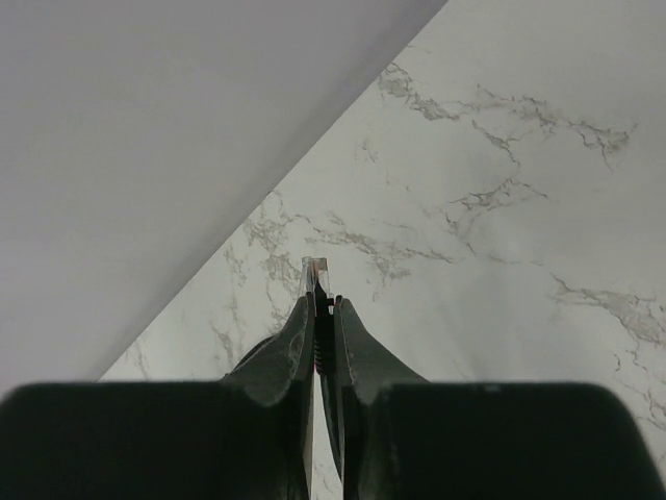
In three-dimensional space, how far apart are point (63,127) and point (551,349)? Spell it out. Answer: Eleven inches.
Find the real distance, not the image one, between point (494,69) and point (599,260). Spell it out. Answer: Five inches.
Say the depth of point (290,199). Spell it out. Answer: Thirteen inches.
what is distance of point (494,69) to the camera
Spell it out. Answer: Nine inches.
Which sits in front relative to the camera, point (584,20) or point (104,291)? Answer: Point (584,20).
